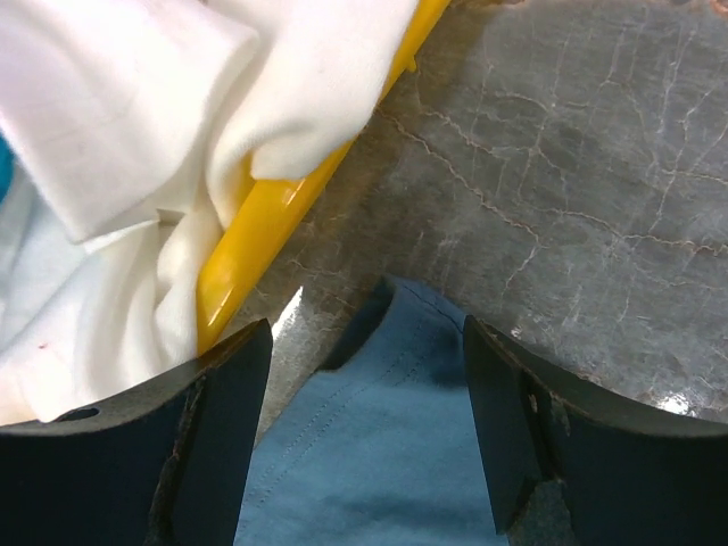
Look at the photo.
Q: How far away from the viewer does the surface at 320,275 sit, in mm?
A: Looks like 170 mm.
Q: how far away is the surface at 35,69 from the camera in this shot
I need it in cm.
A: 8.0 cm or so.
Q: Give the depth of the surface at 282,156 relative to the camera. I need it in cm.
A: Estimated at 9.2 cm.
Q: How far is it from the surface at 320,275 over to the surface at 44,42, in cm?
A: Approximately 10.7 cm.
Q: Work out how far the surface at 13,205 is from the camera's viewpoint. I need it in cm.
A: It's about 12.4 cm away.
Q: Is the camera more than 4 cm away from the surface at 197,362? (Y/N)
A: Y.
